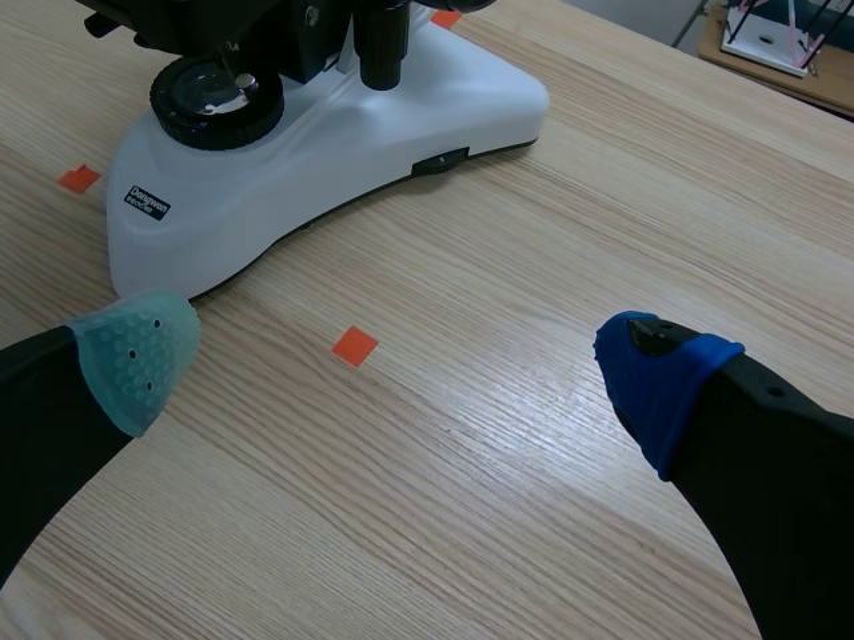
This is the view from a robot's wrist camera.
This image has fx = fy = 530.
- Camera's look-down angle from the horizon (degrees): 63
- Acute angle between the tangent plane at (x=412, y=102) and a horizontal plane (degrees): 15
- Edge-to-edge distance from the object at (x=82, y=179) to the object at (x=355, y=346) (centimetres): 19.6
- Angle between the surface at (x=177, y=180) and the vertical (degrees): 67
